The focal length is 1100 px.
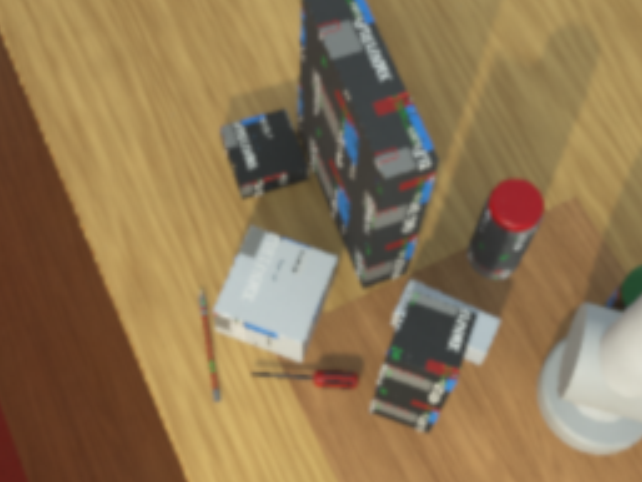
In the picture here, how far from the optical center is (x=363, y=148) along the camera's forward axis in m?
1.015

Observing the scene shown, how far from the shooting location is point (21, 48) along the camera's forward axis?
52.85 inches

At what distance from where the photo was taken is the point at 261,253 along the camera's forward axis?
1.177m

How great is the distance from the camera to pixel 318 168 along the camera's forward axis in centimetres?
125.8

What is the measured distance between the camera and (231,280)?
1.164 metres

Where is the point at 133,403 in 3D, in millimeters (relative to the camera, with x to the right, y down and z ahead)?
(-353, 306, 2121)

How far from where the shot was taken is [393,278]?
1241mm

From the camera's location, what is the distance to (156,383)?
1.187m

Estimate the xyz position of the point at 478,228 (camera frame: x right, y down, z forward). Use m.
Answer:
(0.169, -0.014, 1.178)

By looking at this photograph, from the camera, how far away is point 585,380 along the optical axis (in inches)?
41.42

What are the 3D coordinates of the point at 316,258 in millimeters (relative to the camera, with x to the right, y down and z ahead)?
(-5, 18, 1177)

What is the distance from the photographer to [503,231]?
112.7 centimetres
